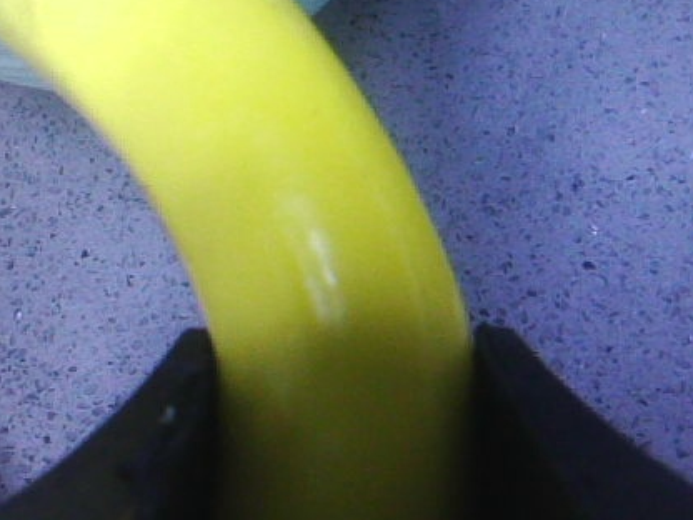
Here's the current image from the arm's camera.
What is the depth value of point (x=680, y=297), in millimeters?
about 233 millimeters

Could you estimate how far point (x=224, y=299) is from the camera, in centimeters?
about 9.8 centimeters

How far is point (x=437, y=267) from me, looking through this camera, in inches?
about 4.0 inches

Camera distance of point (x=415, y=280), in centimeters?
about 9.7 centimeters

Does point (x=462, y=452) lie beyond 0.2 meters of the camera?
no

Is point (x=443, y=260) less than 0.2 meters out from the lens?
yes

